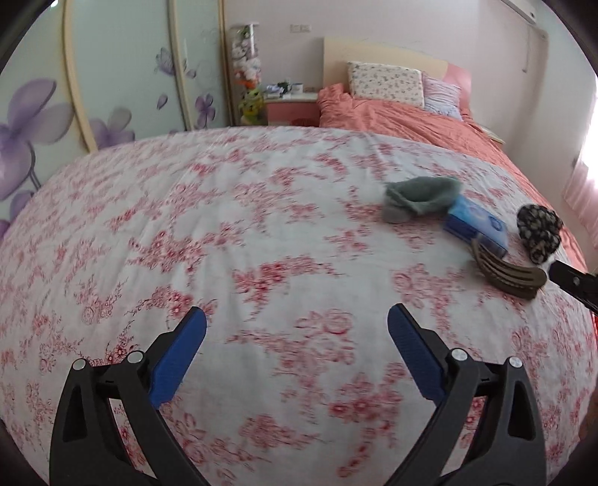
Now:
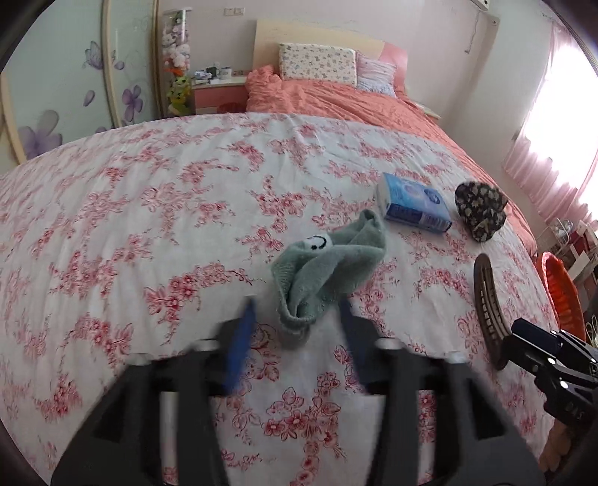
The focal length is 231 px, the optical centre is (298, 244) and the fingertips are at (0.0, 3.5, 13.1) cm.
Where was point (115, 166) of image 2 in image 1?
[202, 163]
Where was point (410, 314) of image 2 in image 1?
[471, 320]
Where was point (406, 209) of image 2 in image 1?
[472, 228]
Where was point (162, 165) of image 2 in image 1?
[251, 167]
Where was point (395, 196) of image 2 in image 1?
[463, 215]
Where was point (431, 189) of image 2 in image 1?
[495, 211]
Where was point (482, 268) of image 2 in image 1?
[537, 288]
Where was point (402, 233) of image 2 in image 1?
[469, 248]
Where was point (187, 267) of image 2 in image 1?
[278, 257]
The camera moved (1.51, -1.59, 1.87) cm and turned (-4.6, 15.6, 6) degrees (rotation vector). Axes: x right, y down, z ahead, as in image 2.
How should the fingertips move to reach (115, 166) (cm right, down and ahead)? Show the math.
In image 1: (202, 163)
Lens distortion: too large to triangulate
Depth ≈ 20.1 cm
Right of the camera ≈ -22.1 cm
Down from the camera ≈ -9.4 cm
Offset = (right, down, depth) − fingertips = (-22.1, -9.4, 20.1) − (0.0, 3.5, 13.1) = (-22.1, -12.9, 7.0) cm
Is that point where the fingertips would close? no
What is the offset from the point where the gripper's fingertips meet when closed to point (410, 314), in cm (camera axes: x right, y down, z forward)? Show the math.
In image 1: (471, 320)
Lens distortion: too large to triangulate
Depth ≈ 14.4 cm
Right of the camera ≈ 7.9 cm
Down from the camera ≈ 4.9 cm
Offset = (right, down, depth) − fingertips = (7.9, 4.9, 14.4) − (0.0, 3.5, 13.1) = (7.9, 1.4, 1.3) cm
Is that point where the fingertips would close? no
